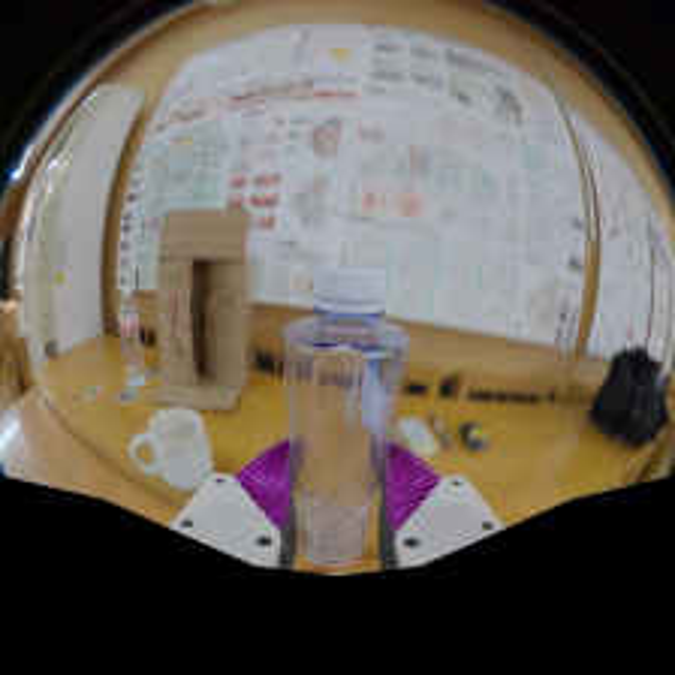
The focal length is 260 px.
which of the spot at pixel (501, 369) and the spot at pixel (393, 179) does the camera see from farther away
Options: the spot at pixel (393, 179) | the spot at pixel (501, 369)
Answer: the spot at pixel (501, 369)
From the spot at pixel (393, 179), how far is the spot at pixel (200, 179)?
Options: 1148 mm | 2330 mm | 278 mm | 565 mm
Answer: 565 mm
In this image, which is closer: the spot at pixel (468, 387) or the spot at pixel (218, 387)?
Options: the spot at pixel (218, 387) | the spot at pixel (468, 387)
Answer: the spot at pixel (218, 387)
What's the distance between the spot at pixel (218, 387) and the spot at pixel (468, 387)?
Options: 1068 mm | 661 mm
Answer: 661 mm
